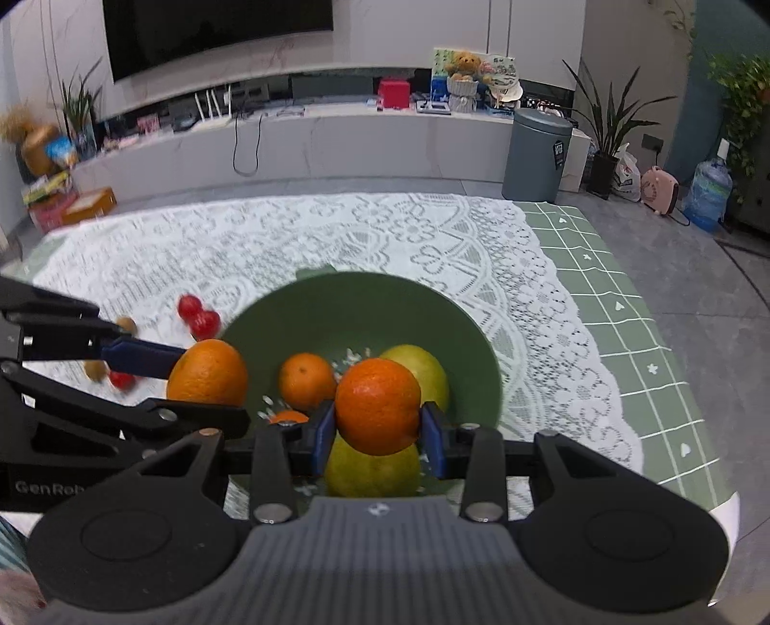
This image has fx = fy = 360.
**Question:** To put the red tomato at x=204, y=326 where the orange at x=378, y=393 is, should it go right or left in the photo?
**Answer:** Right.

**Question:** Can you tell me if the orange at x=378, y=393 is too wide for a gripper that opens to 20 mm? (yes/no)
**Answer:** Yes.

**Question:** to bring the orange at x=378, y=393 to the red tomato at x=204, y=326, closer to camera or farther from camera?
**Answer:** Farther.

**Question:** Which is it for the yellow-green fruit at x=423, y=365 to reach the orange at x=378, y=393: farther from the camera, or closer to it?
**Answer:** Closer.

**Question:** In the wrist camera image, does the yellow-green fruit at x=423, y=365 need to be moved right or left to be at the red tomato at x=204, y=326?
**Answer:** Left.

